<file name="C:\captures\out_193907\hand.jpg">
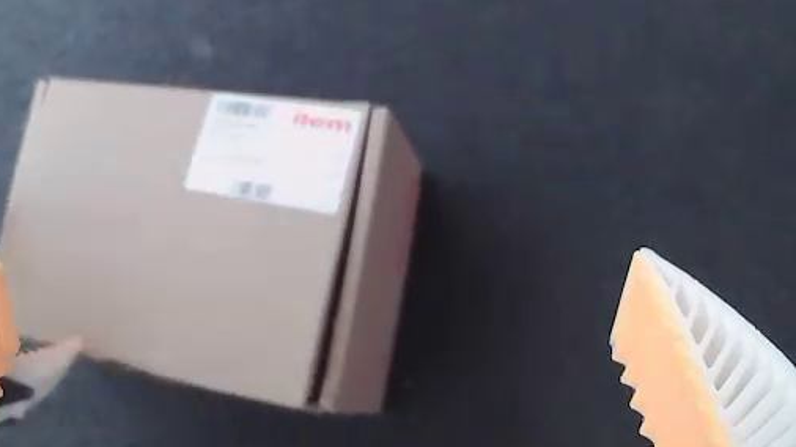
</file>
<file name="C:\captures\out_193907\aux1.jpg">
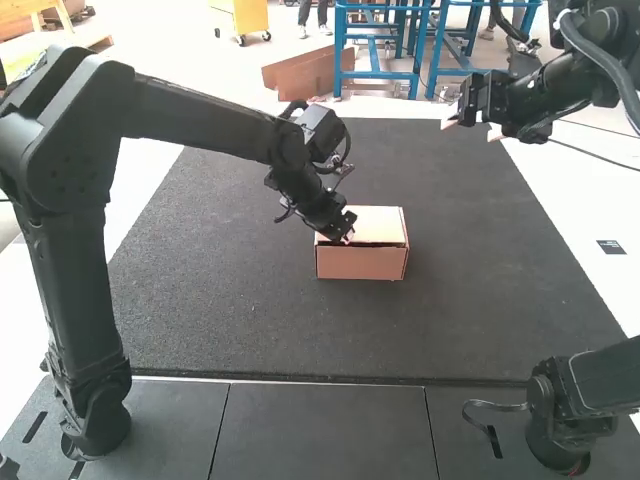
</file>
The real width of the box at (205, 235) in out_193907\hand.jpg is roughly 125 millimetres.
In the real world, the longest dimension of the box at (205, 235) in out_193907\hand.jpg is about 195 millimetres.
